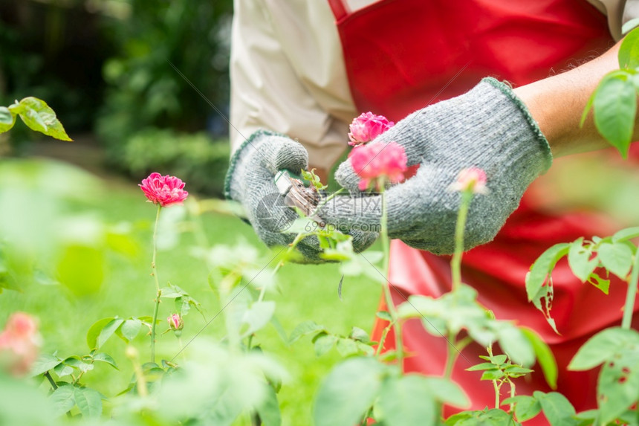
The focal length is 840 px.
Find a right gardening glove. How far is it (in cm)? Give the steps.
Pixel: (442, 160)
Opposite edges: (344, 225), (531, 118)
Size in pixels = √((531 − 344)² + (225 − 118)²) = 215 px
Real size ≈ 18.4 cm
Distance = focal length × real size ÷ size in pixels = 840 × 18.4 ÷ 215 = 71.9 cm
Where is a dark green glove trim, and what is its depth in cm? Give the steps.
Pixel: (526, 117)
Opposite edges: (490, 76), (552, 162)
Size in pixels = √((552 − 490)² + (162 − 76)²) = 106 px
Real size ≈ 9.1 cm
Distance = focal length × real size ÷ size in pixels = 840 × 9.1 ÷ 106 = 72.1 cm
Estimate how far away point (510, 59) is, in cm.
88.9
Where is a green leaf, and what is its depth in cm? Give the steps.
Pixel: (481, 418)
Opposite edges: (446, 419), (518, 423)
Size in pixels = √((518 − 446)² + (423 − 419)²) = 72 px
Real size ≈ 5.1 cm
Distance = focal length × real size ÷ size in pixels = 840 × 5.1 ÷ 72 = 59.5 cm
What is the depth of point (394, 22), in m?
0.94
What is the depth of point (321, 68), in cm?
101.8
